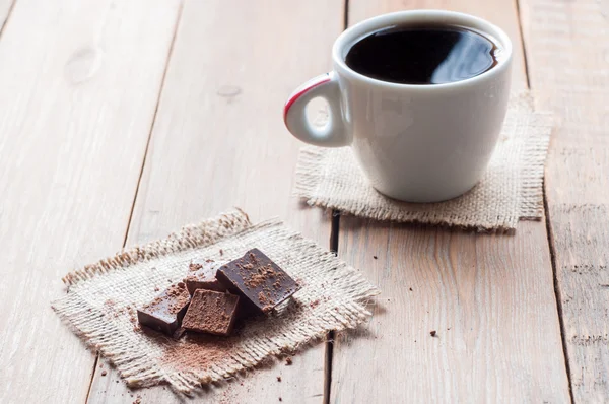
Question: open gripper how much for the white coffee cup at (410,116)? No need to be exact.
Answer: 90 mm.

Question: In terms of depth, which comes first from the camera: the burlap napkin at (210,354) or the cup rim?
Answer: The burlap napkin.

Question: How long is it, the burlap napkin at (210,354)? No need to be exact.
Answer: 138 mm.

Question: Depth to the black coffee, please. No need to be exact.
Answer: 612 mm.

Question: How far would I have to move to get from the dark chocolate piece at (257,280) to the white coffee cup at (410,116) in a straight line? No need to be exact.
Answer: 106 mm.

